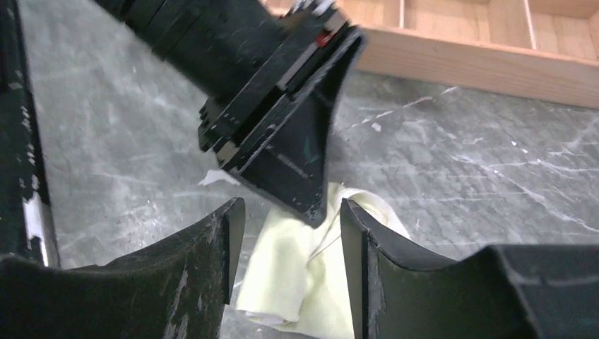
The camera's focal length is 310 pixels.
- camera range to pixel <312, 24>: 14.0cm
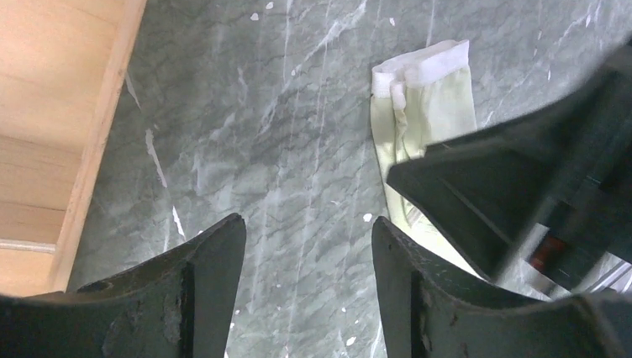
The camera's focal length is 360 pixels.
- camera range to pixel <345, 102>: 22.8cm
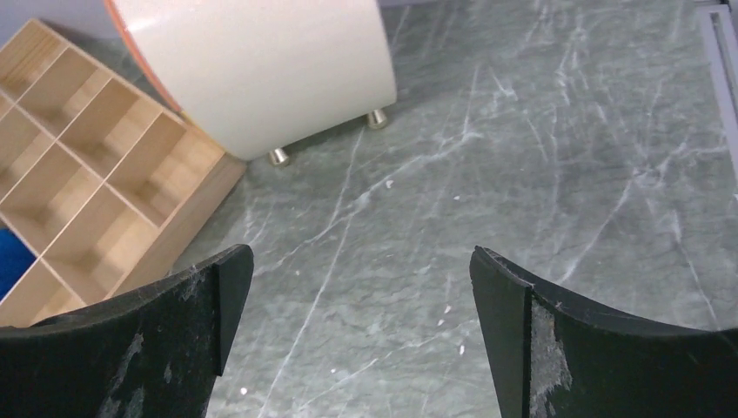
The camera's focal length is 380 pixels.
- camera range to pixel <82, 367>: 6.5cm
